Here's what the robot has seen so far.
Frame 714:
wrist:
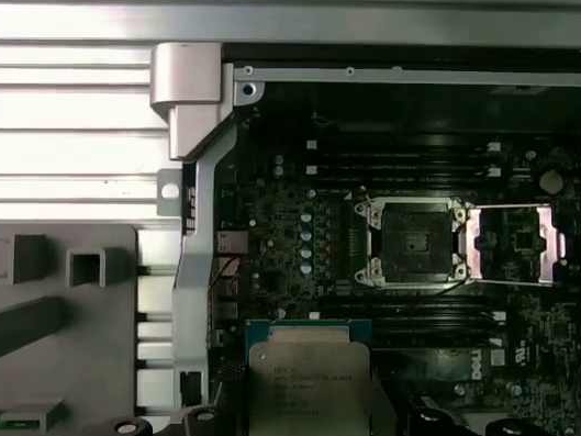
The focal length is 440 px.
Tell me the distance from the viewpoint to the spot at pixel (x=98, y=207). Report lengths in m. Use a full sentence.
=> The distance between the lens and the spot at pixel (x=98, y=207) is 0.373 meters.
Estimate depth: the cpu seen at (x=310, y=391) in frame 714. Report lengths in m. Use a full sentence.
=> Along the camera's viewing axis, the cpu seen at (x=310, y=391) in frame 714 is 0.151 meters out.
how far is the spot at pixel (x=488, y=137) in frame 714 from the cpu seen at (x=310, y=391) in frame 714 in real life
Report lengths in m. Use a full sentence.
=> The cpu seen at (x=310, y=391) in frame 714 and the spot at pixel (x=488, y=137) in frame 714 sit about 0.294 meters from each other.
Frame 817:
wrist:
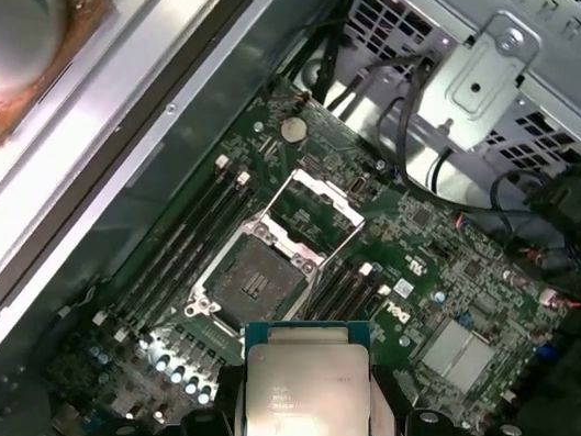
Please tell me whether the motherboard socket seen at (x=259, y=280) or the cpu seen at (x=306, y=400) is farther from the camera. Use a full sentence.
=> Comparing the cpu seen at (x=306, y=400) and the motherboard socket seen at (x=259, y=280), the more distant object is the motherboard socket.
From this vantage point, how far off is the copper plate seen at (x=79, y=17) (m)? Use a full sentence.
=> The copper plate seen at (x=79, y=17) lies at roughly 0.345 meters from the camera.
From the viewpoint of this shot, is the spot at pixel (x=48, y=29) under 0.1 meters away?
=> No.
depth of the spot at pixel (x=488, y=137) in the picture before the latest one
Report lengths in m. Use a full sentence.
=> In camera coordinates, the spot at pixel (x=488, y=137) in the picture before the latest one has a depth of 0.364 meters.
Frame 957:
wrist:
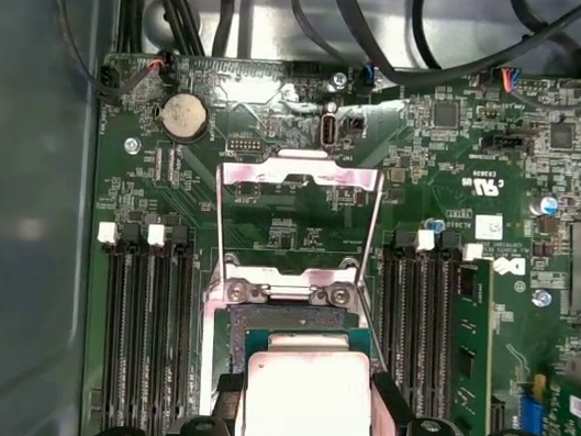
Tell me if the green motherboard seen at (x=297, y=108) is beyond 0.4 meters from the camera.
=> No.
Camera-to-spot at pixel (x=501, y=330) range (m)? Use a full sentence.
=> The range from the camera to the spot at pixel (x=501, y=330) is 0.207 meters.
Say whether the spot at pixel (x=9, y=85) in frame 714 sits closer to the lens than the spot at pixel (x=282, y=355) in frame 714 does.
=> No.
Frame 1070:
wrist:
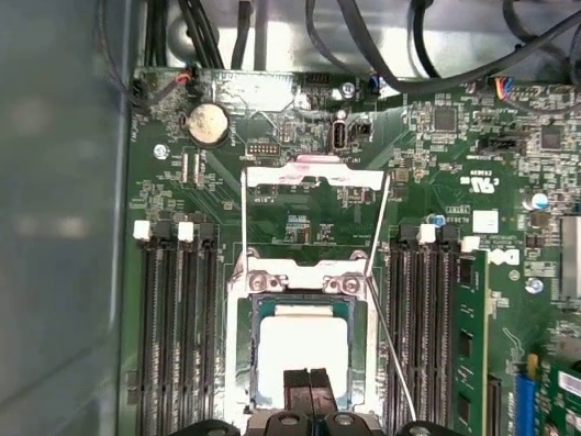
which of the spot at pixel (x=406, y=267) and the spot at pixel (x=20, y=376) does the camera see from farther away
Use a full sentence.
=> Comparing how far the spot at pixel (x=406, y=267) and the spot at pixel (x=20, y=376) are from the camera, the farther is the spot at pixel (x=406, y=267).
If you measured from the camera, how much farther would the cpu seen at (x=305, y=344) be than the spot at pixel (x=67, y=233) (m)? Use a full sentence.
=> The cpu seen at (x=305, y=344) sits deeper in the scene than the spot at pixel (x=67, y=233), by 0.052 meters.
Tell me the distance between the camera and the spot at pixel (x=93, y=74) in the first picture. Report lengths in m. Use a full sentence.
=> The z-distance from the camera to the spot at pixel (x=93, y=74) in the first picture is 0.376 meters.
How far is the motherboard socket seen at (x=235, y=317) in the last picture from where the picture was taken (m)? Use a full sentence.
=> The image puts the motherboard socket seen at (x=235, y=317) in the last picture at a depth of 0.218 meters.
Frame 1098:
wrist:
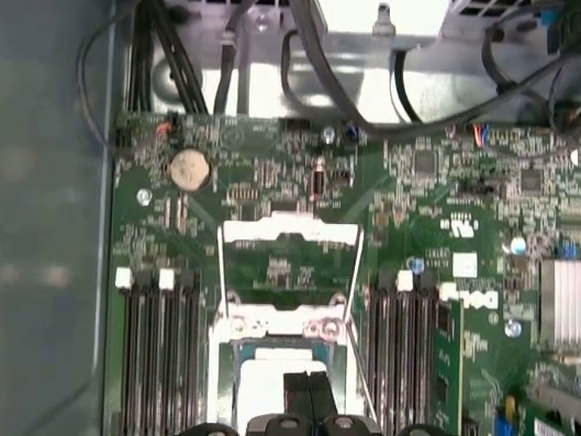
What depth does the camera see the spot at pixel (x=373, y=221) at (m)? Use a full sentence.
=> The spot at pixel (x=373, y=221) has a depth from the camera of 0.229 meters.
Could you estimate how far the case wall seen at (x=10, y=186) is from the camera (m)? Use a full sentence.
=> In camera coordinates, the case wall seen at (x=10, y=186) has a depth of 0.138 meters.
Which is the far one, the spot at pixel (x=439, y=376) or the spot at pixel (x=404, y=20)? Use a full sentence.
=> Seen from the camera, of the spot at pixel (x=439, y=376) and the spot at pixel (x=404, y=20) the further one is the spot at pixel (x=439, y=376).
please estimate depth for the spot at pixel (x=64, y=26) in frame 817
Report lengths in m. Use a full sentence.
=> The camera is separated from the spot at pixel (x=64, y=26) in frame 817 by 0.340 meters.
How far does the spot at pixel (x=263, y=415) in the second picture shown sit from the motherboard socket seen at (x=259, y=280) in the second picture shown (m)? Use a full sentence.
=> The distance separating the motherboard socket seen at (x=259, y=280) in the second picture shown and the spot at pixel (x=263, y=415) in the second picture shown is roughly 0.191 meters.
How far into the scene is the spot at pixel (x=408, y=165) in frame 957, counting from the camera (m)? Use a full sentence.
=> The spot at pixel (x=408, y=165) in frame 957 has a depth from the camera of 0.205 meters.
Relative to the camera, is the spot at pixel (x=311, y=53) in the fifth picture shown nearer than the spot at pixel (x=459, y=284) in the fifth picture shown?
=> Yes.
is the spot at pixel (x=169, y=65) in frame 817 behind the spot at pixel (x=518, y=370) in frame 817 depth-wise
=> No.
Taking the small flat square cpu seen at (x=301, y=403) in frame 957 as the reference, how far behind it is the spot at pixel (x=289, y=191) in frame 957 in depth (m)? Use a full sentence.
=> The camera's distance to the spot at pixel (x=289, y=191) in frame 957 is greater than its distance to the small flat square cpu seen at (x=301, y=403) in frame 957 by 0.055 meters.
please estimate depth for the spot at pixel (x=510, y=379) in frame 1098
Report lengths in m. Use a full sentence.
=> From where the picture was taken, the spot at pixel (x=510, y=379) in frame 1098 is about 0.230 meters away.
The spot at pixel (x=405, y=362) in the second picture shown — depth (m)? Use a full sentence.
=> The depth of the spot at pixel (x=405, y=362) in the second picture shown is 0.347 meters.
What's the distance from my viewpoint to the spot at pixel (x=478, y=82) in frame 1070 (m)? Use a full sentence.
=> The z-distance from the camera to the spot at pixel (x=478, y=82) in frame 1070 is 0.230 meters.
